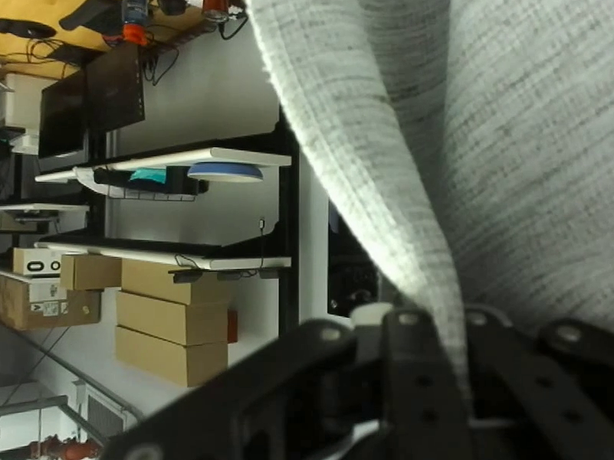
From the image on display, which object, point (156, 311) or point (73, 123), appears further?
point (73, 123)

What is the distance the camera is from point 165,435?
3.59 inches

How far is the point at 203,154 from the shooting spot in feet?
5.510

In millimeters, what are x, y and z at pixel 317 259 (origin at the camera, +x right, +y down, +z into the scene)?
(34, 92, 1790)

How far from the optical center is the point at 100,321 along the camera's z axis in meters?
3.198

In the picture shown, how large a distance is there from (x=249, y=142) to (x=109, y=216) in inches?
63.01

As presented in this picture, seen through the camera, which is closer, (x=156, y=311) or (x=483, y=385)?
(x=483, y=385)

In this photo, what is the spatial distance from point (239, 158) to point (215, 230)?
0.598 metres

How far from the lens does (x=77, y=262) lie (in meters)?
2.233

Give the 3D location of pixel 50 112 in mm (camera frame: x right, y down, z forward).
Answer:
(-1320, -606, 2884)

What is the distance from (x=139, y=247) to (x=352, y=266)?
2.551ft

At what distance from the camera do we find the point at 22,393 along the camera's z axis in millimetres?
3326

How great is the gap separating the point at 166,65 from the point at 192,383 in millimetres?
1507

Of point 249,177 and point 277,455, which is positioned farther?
point 249,177

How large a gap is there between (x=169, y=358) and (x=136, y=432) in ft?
6.149

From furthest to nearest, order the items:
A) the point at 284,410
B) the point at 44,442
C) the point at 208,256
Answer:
1. the point at 44,442
2. the point at 208,256
3. the point at 284,410

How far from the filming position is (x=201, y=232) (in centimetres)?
231.1

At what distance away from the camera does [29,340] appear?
4.024 metres

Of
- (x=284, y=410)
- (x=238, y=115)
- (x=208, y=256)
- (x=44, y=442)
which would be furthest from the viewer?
(x=44, y=442)

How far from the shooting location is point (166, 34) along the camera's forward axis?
7.785 feet

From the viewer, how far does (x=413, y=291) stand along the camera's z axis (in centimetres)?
13.2

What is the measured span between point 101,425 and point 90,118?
67.58 inches

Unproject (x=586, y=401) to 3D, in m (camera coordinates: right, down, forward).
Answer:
(0.046, 0.028, 0.094)
